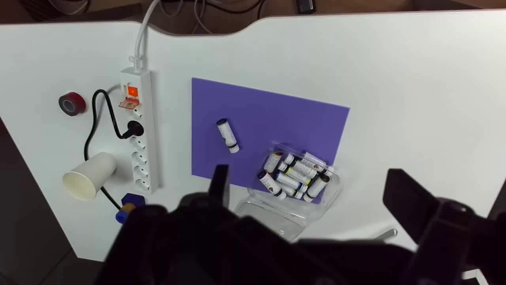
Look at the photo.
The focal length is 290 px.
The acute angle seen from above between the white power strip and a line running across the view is 84°.
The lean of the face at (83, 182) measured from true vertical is 83°.
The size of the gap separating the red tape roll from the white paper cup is 4.7 in.
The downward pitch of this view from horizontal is 56°.
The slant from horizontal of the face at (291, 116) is 2°.
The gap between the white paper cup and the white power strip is 2.8 in.
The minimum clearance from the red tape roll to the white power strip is 5.2 in.
